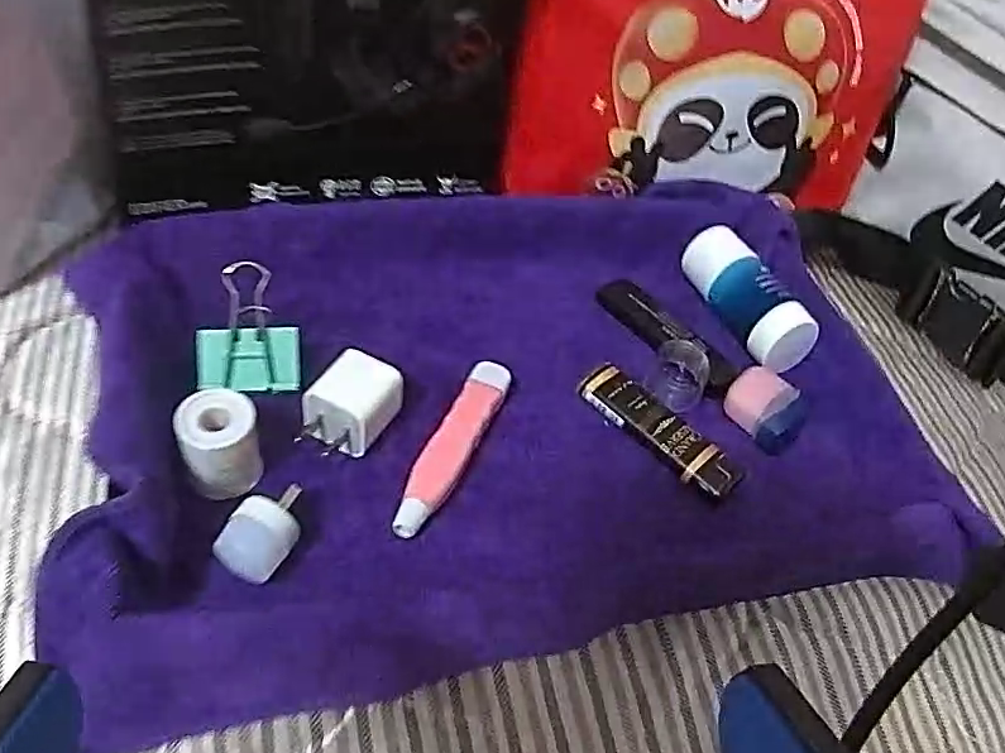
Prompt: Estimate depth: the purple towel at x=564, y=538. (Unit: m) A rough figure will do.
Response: Approximately 0.28 metres

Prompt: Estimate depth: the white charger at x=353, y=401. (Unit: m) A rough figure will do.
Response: Approximately 0.29 metres

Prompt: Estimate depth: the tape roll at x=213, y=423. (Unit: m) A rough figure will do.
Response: Approximately 0.28 metres

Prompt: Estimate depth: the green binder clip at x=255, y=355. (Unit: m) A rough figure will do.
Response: Approximately 0.31 metres

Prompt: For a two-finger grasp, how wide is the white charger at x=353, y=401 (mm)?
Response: Approximately 31 millimetres

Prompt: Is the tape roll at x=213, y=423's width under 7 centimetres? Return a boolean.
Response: True

